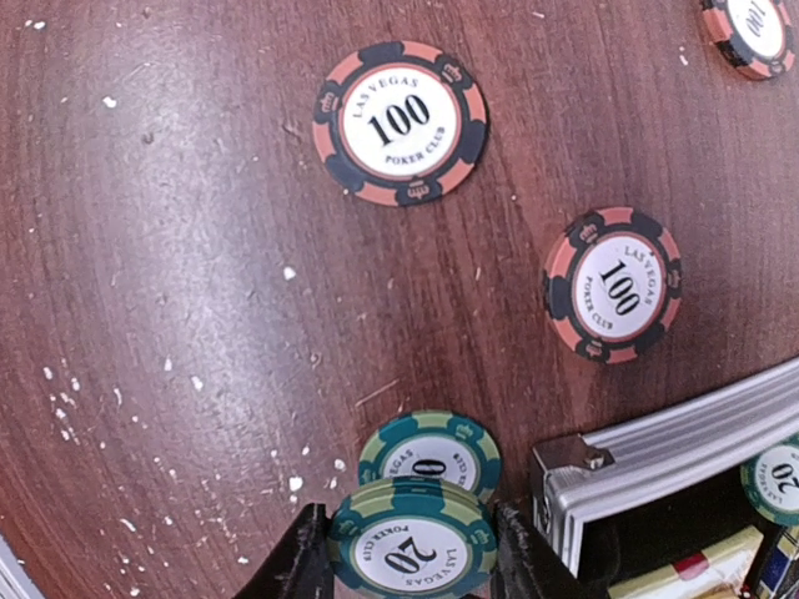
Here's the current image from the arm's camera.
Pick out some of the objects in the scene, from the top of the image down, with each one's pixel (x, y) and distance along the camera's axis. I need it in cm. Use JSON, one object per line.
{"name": "red poker chip", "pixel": [396, 122], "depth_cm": 9.1}
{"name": "red poker chip", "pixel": [613, 277], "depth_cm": 9.7}

